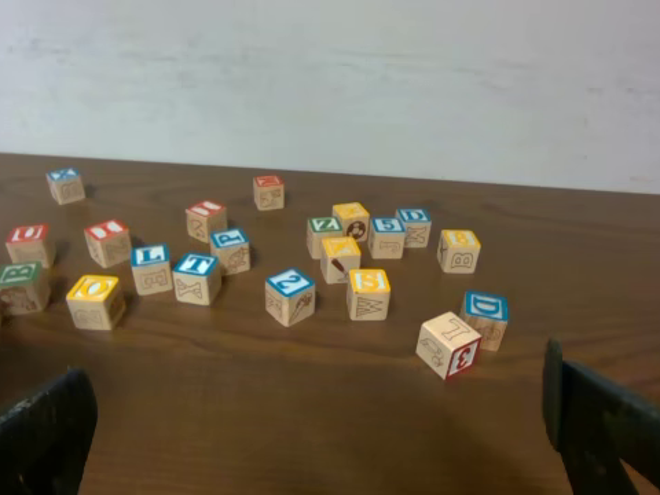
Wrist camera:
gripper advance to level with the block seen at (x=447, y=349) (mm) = 168
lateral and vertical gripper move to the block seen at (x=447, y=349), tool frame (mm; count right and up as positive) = [86, -113]
